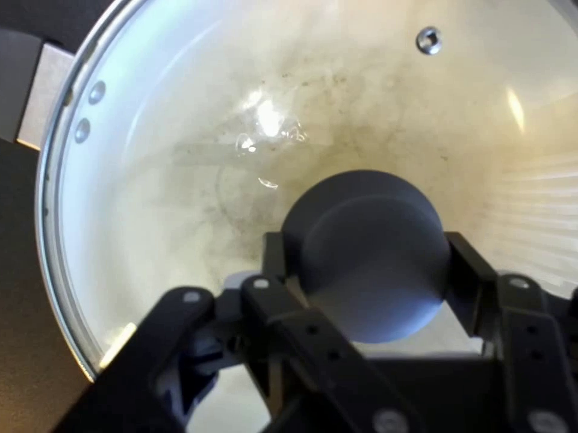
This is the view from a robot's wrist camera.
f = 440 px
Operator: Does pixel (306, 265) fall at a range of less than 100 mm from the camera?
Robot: no
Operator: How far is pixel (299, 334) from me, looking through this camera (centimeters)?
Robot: about 9.5 cm
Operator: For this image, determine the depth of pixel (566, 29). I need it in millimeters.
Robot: about 194 mm
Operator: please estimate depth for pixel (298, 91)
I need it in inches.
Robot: about 9.7 in
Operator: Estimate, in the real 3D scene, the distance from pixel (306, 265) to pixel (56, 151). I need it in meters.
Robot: about 0.123 m
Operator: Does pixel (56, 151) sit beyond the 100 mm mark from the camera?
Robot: yes
